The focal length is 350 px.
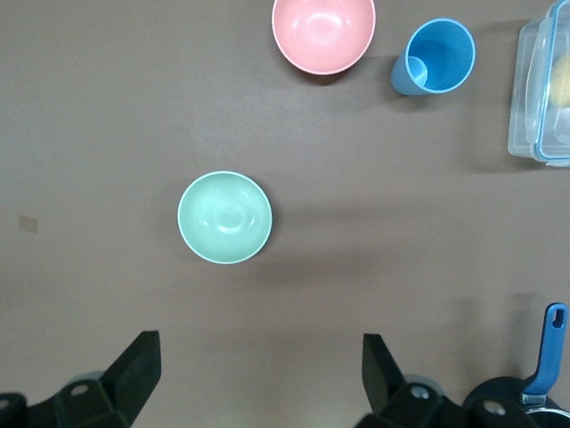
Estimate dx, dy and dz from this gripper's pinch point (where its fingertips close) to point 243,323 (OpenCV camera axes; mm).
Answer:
(-62, 121, 414)

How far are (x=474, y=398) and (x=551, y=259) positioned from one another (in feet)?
0.882

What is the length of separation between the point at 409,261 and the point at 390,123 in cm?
22.2

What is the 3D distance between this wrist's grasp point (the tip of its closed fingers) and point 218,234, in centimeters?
39.0

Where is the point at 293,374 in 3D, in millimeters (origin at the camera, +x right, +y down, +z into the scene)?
(11, 276, 594)

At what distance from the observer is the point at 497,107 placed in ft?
1.697

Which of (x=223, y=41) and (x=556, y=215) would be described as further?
(x=556, y=215)

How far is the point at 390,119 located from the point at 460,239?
0.224 m

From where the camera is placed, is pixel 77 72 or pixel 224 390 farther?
pixel 224 390

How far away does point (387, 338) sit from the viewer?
1.912ft

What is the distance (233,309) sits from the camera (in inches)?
22.58

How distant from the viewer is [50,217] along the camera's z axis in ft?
1.781

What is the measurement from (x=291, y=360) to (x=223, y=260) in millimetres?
222

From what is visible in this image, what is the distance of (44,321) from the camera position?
574 millimetres

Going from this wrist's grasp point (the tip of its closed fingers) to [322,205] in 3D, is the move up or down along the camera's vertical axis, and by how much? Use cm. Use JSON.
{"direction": "up", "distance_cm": 7.5}

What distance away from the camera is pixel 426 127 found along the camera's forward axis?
1.713ft

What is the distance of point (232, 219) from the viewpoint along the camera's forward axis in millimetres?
542

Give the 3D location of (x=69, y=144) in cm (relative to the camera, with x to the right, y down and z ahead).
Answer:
(-33.3, -10.8, 52.3)

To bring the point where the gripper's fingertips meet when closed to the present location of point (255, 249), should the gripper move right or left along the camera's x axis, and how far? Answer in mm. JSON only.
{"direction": "left", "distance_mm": 37}

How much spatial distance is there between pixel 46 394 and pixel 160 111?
0.531 meters

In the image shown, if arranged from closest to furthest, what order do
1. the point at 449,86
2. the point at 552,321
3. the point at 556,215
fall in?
1. the point at 449,86
2. the point at 552,321
3. the point at 556,215

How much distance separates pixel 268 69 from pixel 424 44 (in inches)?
8.56

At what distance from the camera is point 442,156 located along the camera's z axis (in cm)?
52.9

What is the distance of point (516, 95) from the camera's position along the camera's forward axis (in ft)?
1.670

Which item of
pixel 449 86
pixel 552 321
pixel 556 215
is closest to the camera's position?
pixel 449 86

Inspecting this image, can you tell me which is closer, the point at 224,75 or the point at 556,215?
the point at 224,75

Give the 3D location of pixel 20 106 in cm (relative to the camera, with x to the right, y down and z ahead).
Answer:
(-40.0, -16.3, 51.3)
